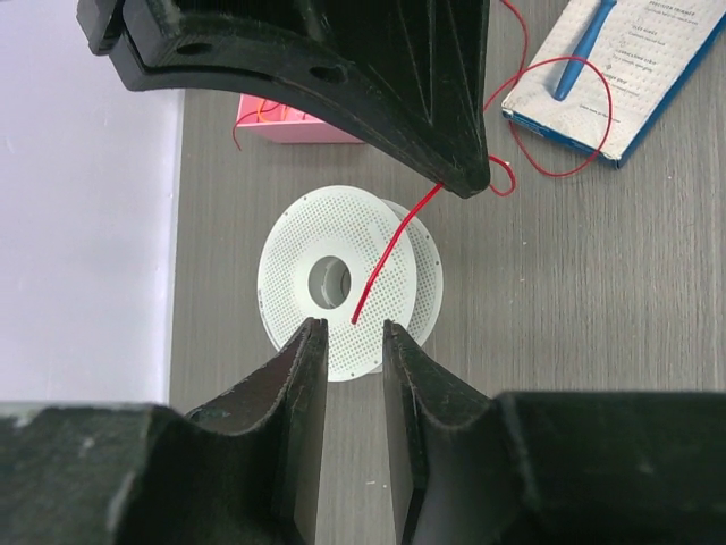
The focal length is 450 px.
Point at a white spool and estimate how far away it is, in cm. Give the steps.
Position in the image: (323, 249)
Endpoints: (269, 235), (430, 331)
Size in pixels = √((430 − 269)² + (331 − 235)²) = 187 px
Actual size ≈ 20.5 cm
Distance = focal length × actual size / size in pixels = 450 × 20.5 / 187 = 49.3 cm
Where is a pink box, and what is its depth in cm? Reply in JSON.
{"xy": [280, 124], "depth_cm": 49.6}
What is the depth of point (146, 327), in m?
0.697
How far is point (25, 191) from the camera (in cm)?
56.1
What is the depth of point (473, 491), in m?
0.046
